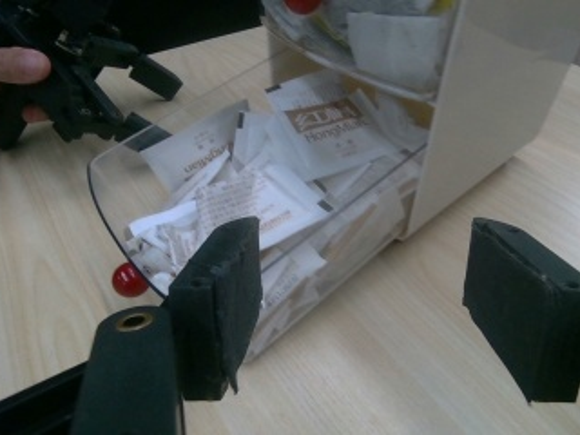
Operator: What is the depth value of the surface at 437,274 (cm)? Round it.
Robot: 22 centimeters.
Operator: From the camera, how far is the surface at 227,363 (cm)? Round it.
Robot: 7 centimeters.
Operator: What's the additional depth of the surface at 524,151 compared with the surface at 211,214 (cm)? Round it.
Robot: 11 centimeters.
Operator: Check which of the surface at 562,296 and the surface at 455,318 is farther from the camera.
Robot: The surface at 455,318.
Operator: Estimate depth: the surface at 354,100. (Unit: cm) Round it.
Robot: 23 centimeters.
Operator: Please estimate how far the surface at 437,274 lies from the surface at 354,100. (Unit: cm) Round it.
Robot: 11 centimeters.
